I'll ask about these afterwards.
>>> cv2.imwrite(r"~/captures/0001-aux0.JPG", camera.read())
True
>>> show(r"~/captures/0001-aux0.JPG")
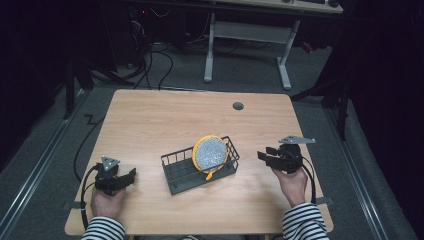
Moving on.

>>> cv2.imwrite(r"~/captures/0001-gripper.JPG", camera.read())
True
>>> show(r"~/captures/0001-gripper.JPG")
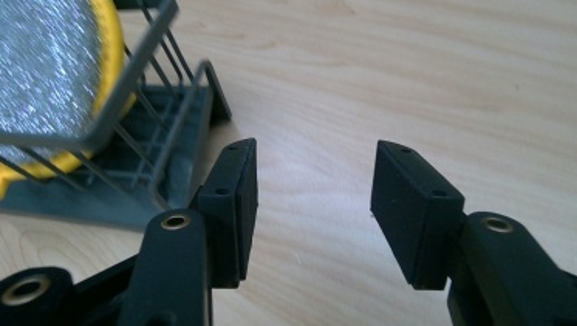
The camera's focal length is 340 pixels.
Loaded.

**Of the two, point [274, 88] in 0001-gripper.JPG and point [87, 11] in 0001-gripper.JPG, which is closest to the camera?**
Point [87, 11] in 0001-gripper.JPG

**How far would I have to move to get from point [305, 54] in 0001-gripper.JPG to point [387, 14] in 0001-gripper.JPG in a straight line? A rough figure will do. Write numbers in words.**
Eight centimetres

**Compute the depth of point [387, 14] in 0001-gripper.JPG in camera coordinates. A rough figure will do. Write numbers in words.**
Twenty-nine centimetres

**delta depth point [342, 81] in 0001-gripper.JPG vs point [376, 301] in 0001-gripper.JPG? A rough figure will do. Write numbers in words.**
Eight centimetres

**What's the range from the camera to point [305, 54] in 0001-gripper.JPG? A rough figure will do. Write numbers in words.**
Twenty-seven centimetres

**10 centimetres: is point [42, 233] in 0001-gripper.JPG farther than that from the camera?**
Yep

